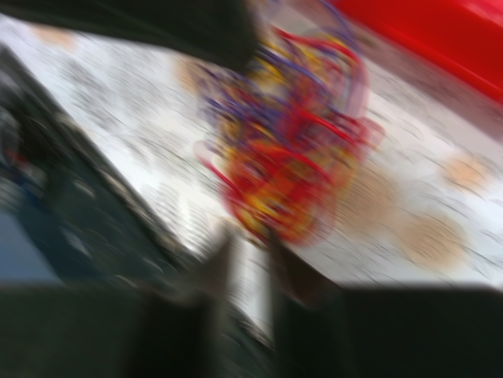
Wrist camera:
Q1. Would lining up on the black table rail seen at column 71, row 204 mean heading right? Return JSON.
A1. {"value": false}

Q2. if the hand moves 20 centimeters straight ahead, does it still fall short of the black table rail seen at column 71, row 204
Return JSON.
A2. {"value": false}

